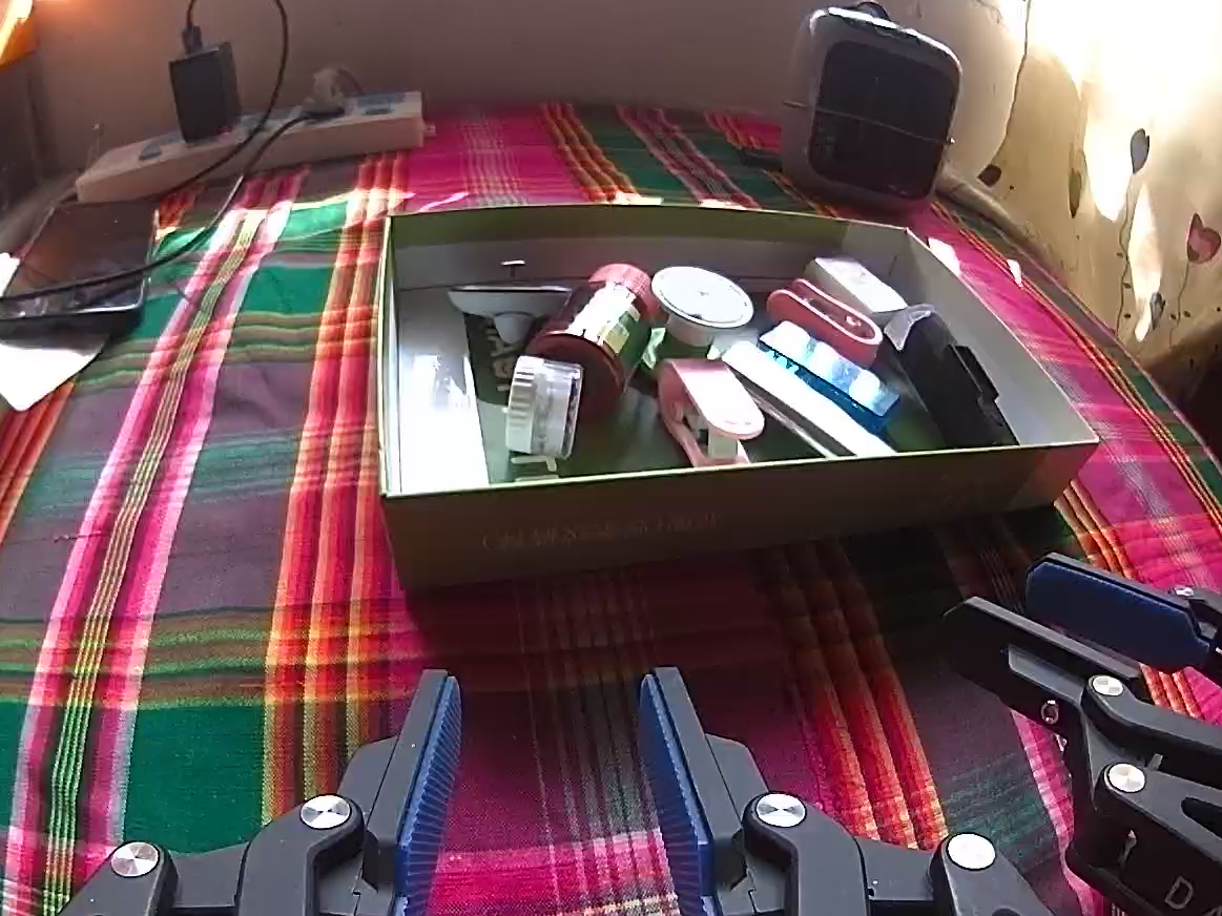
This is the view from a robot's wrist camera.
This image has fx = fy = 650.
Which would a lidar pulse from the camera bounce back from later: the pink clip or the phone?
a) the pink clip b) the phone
b)
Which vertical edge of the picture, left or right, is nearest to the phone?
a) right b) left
b)
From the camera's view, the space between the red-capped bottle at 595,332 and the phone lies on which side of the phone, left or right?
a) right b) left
a)
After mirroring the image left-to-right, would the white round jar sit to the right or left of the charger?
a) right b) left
b)
